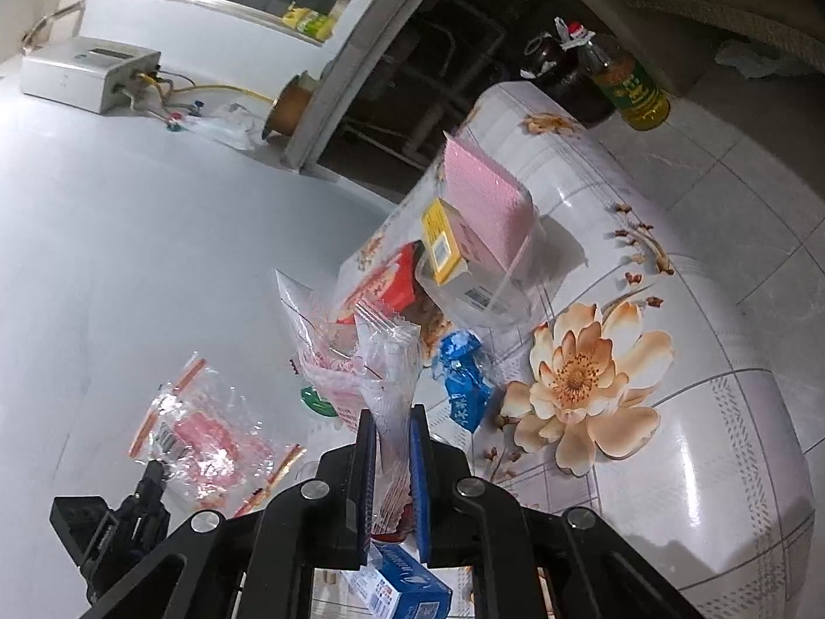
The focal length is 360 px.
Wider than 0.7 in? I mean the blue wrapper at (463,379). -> yes
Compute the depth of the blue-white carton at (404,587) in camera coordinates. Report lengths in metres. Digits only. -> 0.20
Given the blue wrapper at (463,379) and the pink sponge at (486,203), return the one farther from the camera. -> blue wrapper
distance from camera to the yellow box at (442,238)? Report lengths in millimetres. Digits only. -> 278
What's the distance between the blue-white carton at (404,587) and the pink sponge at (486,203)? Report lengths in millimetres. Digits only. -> 270
